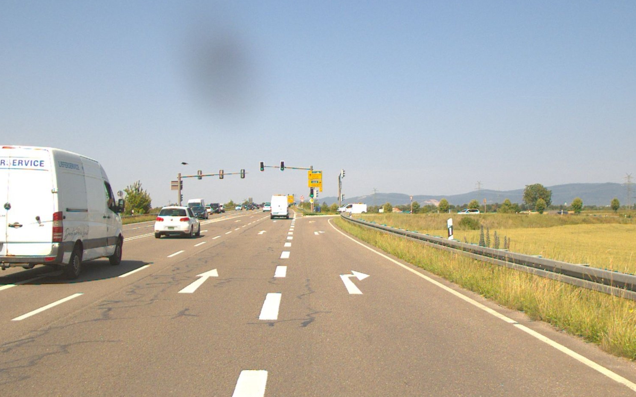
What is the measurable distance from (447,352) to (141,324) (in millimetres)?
4119

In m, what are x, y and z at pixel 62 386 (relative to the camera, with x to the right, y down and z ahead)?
(-2.20, 1.55, 6.03)

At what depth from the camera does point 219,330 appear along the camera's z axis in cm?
874

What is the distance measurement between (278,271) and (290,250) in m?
8.30

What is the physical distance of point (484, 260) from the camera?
14.8 metres

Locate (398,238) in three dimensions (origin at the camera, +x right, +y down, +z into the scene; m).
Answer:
(3.09, 1.47, 26.24)

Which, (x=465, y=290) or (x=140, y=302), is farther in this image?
(x=465, y=290)

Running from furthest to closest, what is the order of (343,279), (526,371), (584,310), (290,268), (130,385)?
(290,268) → (343,279) → (584,310) → (526,371) → (130,385)

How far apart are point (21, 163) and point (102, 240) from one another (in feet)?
12.5

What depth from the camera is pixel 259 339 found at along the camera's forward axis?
27.2 ft

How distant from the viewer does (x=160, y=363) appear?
6922 millimetres

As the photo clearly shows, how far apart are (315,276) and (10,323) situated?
7717 millimetres

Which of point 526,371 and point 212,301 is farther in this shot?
point 212,301

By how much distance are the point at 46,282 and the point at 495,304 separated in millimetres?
8961

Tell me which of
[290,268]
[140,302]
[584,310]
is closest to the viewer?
[584,310]

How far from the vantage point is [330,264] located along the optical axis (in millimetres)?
19197

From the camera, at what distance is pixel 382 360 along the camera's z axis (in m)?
6.98

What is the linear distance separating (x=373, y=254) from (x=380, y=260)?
2.91m

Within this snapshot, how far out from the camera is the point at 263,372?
6610 mm

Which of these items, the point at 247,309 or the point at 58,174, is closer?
the point at 247,309

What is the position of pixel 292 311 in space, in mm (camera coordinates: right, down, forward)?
(-383, 1640, 10522)

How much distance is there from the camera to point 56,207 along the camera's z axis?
13.4 m

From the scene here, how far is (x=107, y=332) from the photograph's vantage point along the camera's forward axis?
862 centimetres
